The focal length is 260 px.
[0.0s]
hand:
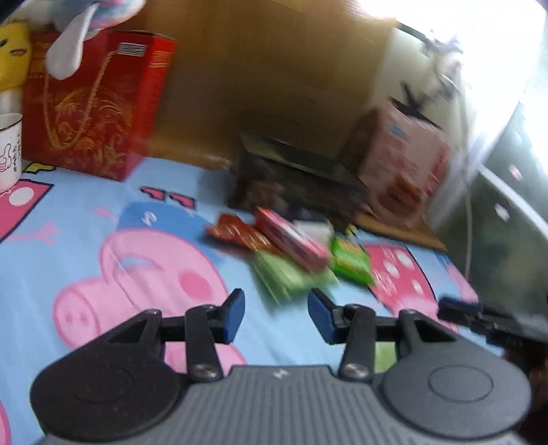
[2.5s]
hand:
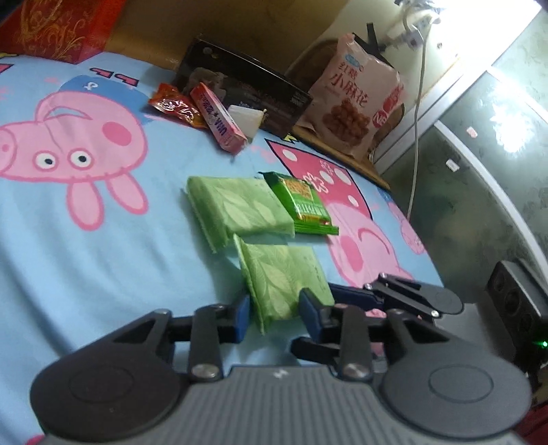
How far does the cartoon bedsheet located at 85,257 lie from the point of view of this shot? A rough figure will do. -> Around 0.11m.
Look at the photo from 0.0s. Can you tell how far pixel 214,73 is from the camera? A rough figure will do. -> Around 0.34m.
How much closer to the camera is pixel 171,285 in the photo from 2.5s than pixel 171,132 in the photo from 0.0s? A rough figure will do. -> 0.25m.
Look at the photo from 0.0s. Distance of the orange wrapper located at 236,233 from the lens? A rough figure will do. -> Around 0.28m.
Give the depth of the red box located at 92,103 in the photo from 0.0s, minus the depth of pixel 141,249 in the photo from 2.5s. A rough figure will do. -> 0.08m.
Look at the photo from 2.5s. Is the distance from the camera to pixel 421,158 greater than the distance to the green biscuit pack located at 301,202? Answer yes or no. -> Yes.
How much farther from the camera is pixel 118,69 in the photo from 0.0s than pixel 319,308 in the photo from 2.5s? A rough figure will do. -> 0.09m.
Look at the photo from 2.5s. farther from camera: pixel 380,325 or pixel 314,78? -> Pixel 314,78.
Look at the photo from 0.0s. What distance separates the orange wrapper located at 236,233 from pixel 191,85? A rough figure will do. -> Around 0.26m.
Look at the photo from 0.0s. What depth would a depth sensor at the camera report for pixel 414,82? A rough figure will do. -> Around 0.43m.
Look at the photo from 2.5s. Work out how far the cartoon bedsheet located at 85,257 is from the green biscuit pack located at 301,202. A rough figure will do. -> Around 0.19m.
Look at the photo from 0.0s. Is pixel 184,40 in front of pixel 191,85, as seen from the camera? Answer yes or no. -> Yes.
